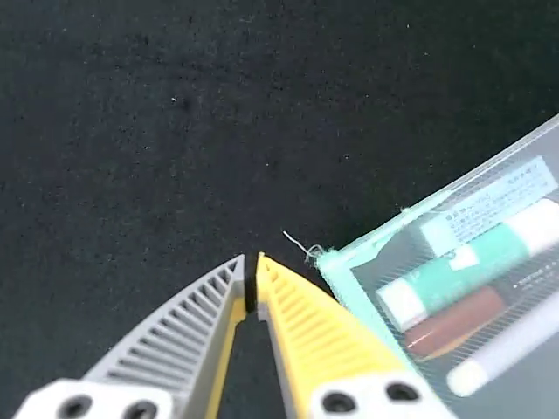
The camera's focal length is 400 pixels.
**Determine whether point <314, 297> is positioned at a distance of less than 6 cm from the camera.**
no

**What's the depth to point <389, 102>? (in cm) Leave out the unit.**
19.7

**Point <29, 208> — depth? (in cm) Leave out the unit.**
20.1

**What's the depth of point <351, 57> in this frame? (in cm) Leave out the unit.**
20.2

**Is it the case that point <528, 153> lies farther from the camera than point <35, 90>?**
no

